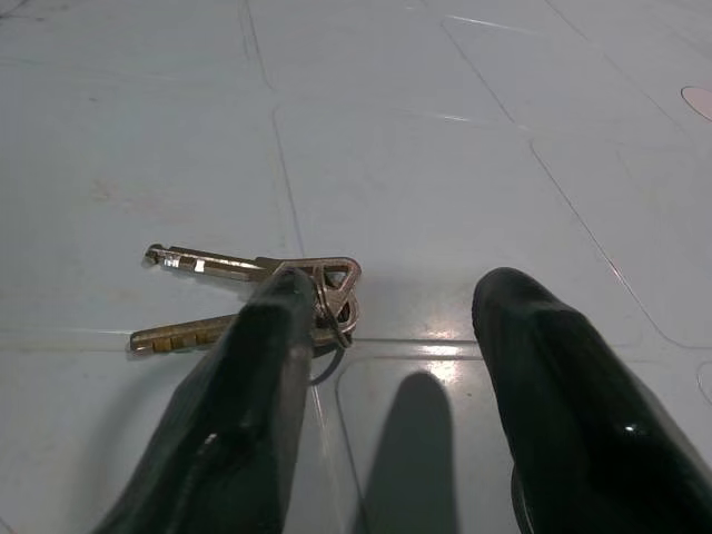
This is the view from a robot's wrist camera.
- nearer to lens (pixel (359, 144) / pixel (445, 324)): pixel (445, 324)
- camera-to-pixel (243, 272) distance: 12.1 cm
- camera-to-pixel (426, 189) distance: 16.2 cm
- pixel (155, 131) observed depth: 15.3 cm
